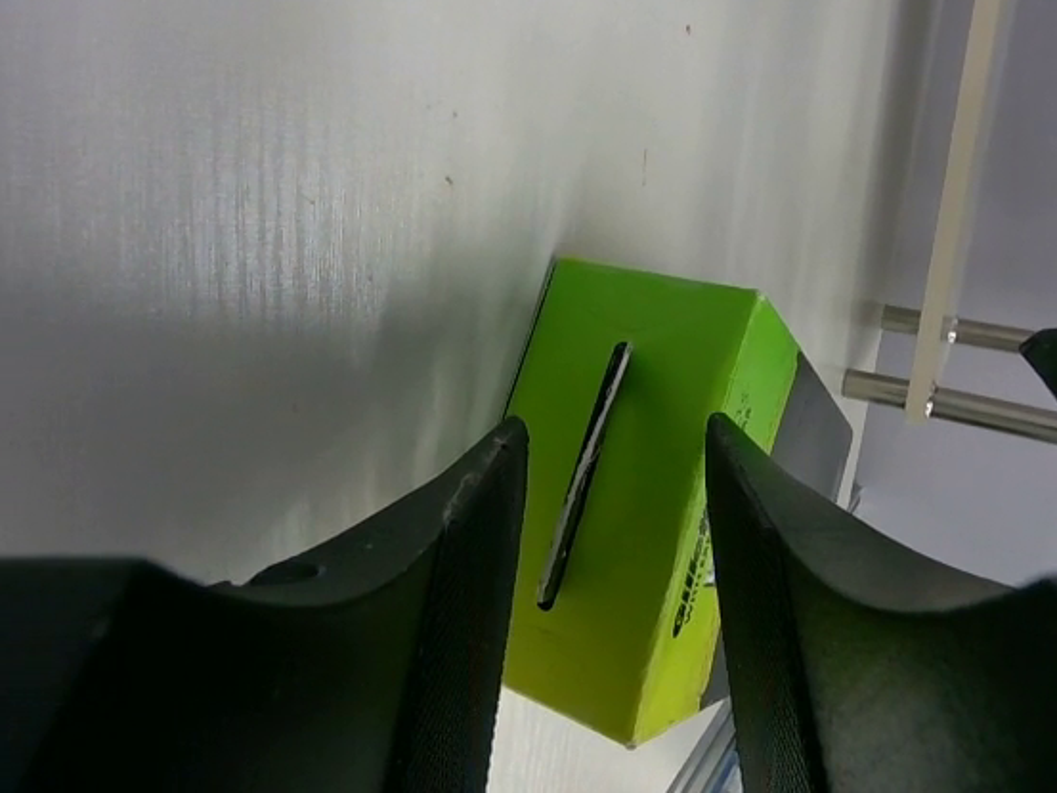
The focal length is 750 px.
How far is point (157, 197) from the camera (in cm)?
9.7
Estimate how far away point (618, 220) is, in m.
0.211
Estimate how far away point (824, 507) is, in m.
0.096
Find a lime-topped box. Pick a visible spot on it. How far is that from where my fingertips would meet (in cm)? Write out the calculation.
Where the fingertips would meet: pixel (608, 430), depth ≈ 14.9 cm
Lime-topped box: pixel (620, 658), depth ≈ 15.0 cm
Forward = object depth - fingertip depth = 15.0 - 14.9 = 0.1 cm
Right of the fingertips ≈ 0.2 cm
Down from the fingertips ≈ 4.6 cm
Straight-line distance = √(forward² + right² + down²) = √(0.1² + 0.2² + 4.6²) = 4.6 cm
